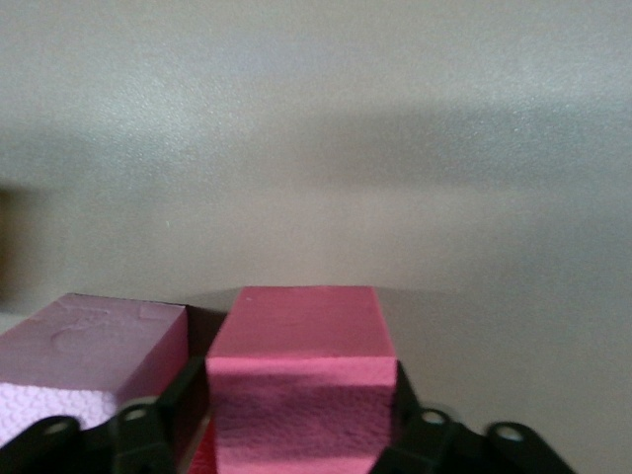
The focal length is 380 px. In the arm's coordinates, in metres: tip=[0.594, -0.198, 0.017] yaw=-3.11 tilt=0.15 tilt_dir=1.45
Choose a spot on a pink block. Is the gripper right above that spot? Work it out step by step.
Pink block: pixel (296, 386)
Spot straight below the gripper: (295, 385)
Gap right in the picture ≈ 0.005 m
Gap up in the picture ≈ 0.027 m
Picture right, in the arm's axes = (cos(yaw), sin(yaw)) = (cos(-3.11), sin(-3.11)) = (-1.000, -0.032)
Picture up, in the arm's axes = (-sin(yaw), cos(yaw)) = (0.032, -1.000)
Move = gap right · picture right + gap up · picture up = 0.005 · (-1.000, -0.032) + 0.027 · (0.032, -1.000) = (-0.004, -0.027) m
New position = tip + move = (0.594, -0.198) + (-0.004, -0.027) = (0.590, -0.225) m
Distance to move = √((-0.004)² + (-0.027)²) = 0.027 m
Lined up (within 0.02 m)? 0.027 ≥ 0.02, so no
